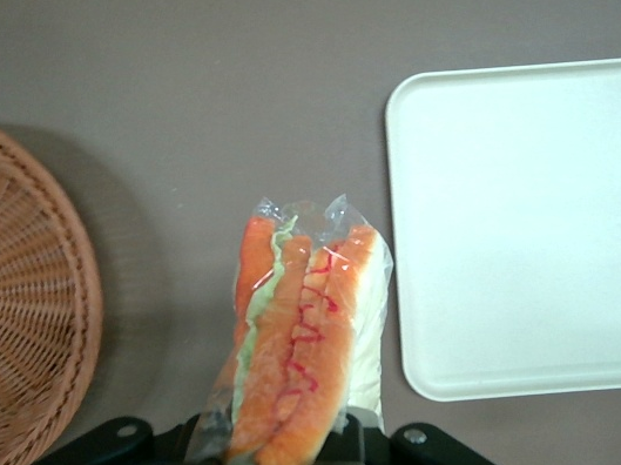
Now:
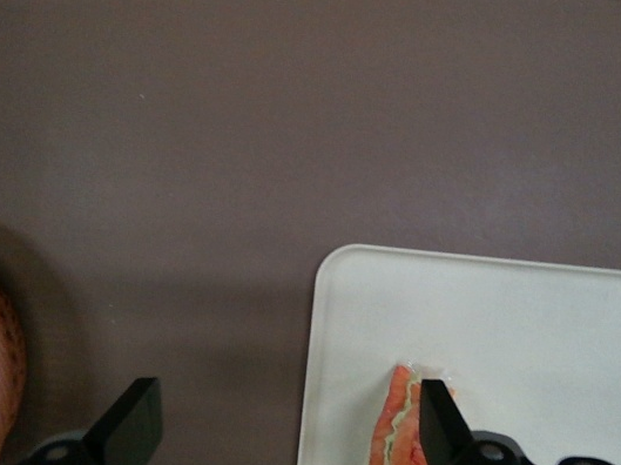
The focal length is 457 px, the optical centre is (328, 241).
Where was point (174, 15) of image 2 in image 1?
out of view
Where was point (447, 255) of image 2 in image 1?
[510, 69]
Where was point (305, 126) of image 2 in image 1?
out of view
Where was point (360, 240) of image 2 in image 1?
[421, 72]
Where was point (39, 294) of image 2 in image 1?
[95, 194]
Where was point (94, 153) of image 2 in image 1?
[125, 34]
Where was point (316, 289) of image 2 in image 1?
[387, 128]
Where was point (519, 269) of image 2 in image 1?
[581, 71]
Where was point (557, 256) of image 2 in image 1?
[615, 51]
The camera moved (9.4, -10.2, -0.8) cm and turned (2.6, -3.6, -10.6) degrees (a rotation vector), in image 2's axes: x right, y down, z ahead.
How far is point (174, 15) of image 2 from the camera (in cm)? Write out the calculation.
Match in image 1: out of view, so can't triangulate
Estimated depth ≈ 39.2 cm
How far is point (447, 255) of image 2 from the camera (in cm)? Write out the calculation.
Match in image 1: (510, 69)
Lens distortion: small
Without the rotation = (510, 69) rotated by (-2.6, 3.6, 10.6) degrees = (569, 127)
Shift in y = 127 − 255 = -128 px
Pixels from centre = 127 − 241 = -114 px
Depth = (focal length × move down − pixels from centre × move ahead) / shift = (457 × (-10.2) − (-114) × (-0.8)) / (-128) = (-4661.4 − 91.2) / (-128) = -4752.6 / (-128) = 37.1 cm
